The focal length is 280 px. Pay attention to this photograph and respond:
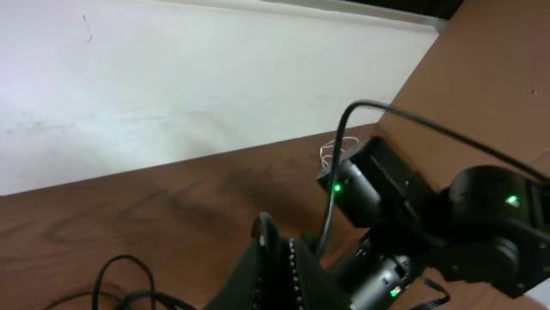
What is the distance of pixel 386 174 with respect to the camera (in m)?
0.23

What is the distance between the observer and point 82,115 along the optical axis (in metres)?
0.45

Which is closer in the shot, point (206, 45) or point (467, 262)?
point (467, 262)

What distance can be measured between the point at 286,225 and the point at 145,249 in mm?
289

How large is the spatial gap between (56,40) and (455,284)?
906 millimetres

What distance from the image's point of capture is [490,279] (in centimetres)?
19.9

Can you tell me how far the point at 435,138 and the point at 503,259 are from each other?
82.5 cm

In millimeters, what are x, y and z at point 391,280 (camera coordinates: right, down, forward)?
(98, 107, 238)

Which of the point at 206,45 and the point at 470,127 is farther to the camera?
the point at 470,127

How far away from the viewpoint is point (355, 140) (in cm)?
94.9

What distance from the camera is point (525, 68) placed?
2.263ft

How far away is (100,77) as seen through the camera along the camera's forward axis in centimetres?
42.0

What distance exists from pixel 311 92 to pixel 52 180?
1.913 feet

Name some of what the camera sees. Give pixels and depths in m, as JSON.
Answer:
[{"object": "white wall", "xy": [173, 78], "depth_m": 0.486}]

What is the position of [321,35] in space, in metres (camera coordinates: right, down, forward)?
(0.095, -0.255, 0.594)

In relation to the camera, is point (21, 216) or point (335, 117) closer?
point (21, 216)

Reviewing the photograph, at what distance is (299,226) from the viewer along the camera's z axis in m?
0.64

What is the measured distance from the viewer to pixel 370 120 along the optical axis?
3.434 feet
